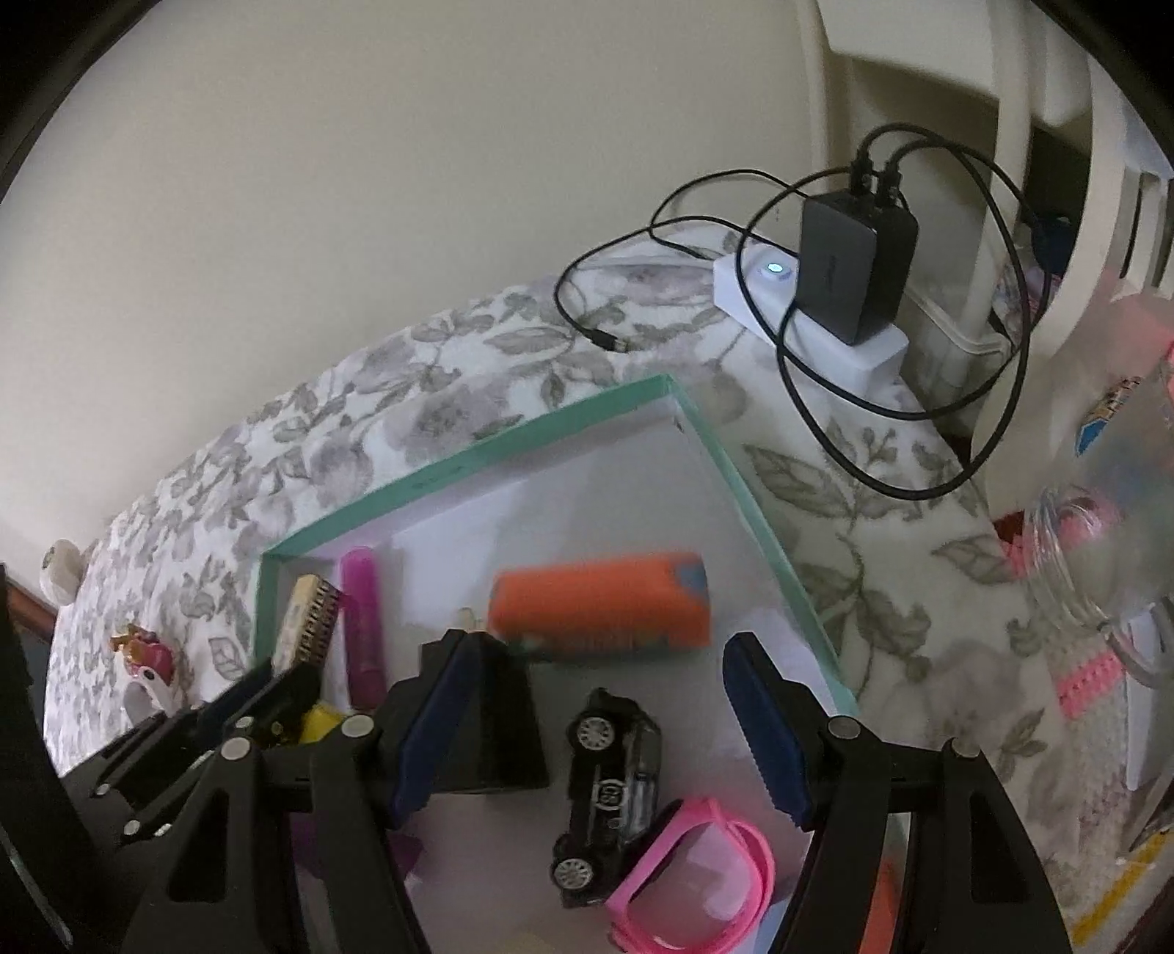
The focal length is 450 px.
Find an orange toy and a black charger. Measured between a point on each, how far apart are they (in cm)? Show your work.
Orange toy: at (642, 604), depth ≈ 12.7 cm
Black charger: at (858, 240), depth ≈ 12.9 cm
Difference across the image ≈ 16.0 cm
Depth difference = 12.9 - 12.7 = 0.2 cm
Total distance = sqrt(difference across the image^2 + depth difference^2) = sqrt(16.0^2 + 0.2^2) = 16.0 cm
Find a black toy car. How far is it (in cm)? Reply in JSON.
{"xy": [613, 740], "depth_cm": 11.6}
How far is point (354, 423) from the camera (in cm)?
26.6
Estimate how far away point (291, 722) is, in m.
0.123
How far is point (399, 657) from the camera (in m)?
0.177
